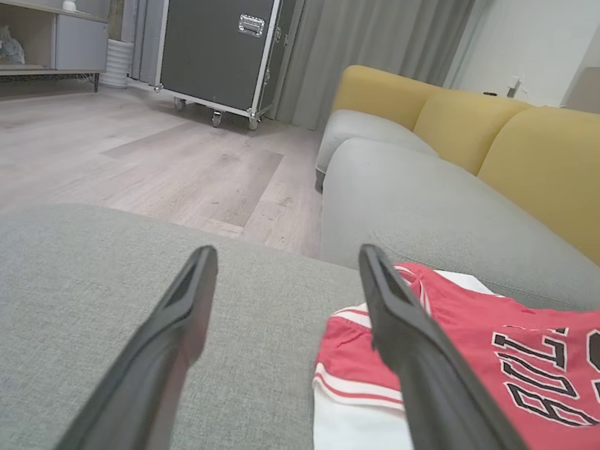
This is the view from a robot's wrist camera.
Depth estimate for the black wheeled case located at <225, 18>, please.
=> From the lens, the black wheeled case located at <225, 18> is about 89.4 in away.
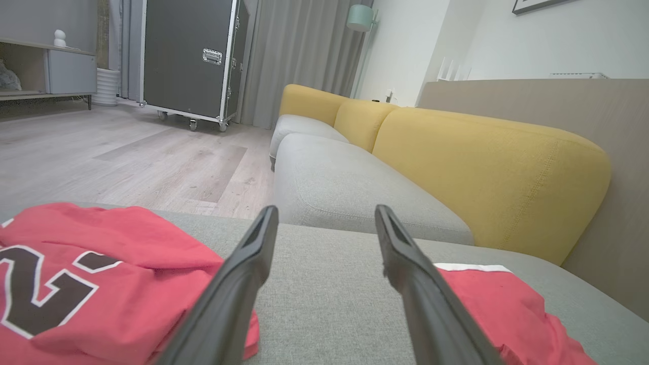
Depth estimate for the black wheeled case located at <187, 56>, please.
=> From the lens, the black wheeled case located at <187, 56> is about 82.1 in away.
